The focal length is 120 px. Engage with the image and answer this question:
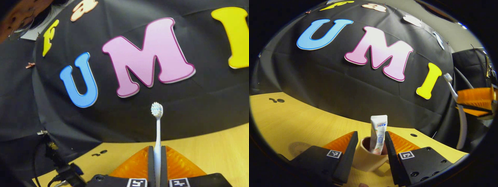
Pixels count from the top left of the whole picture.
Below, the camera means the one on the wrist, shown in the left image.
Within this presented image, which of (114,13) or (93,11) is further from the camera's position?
(93,11)

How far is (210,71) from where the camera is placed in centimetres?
34.9

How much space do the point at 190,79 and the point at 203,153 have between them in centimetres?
32.7

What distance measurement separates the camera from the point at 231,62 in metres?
0.291

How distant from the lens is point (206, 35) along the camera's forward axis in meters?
0.316

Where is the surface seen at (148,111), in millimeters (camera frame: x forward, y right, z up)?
(531, 105, -93)

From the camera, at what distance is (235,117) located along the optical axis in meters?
0.332

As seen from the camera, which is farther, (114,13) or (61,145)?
(61,145)

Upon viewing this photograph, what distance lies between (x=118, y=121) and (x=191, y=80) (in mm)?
437

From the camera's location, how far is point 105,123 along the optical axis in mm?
708

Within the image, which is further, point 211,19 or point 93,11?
point 93,11

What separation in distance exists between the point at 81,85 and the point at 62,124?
1.486 feet

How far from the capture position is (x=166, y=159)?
0.294 ft

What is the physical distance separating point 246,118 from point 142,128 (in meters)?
0.516

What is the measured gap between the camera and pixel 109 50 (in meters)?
0.531

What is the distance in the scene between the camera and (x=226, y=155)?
23.3 centimetres

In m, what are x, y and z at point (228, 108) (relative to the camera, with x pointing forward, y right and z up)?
(0.342, 0.406, -0.070)
